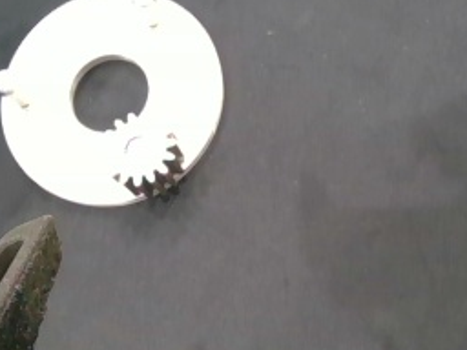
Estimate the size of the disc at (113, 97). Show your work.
Physical size ~ 13.8 cm
Edges: (31, 179), (194, 17)
Size in the image = sqrt((194 - 31)**2 + (179 - 17)**2) = 230 px
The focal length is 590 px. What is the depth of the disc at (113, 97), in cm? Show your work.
Depth = focal length * physical size / size in the image = 590 * 13.8 / 230 = 35.4 cm
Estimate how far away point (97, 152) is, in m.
0.351
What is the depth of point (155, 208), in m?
0.349
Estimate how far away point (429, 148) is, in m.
0.333
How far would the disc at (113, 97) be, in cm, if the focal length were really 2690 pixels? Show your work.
Depth = focal length * physical size / size in the image = 2690 * 13.8 / 230 = 161.4 cm
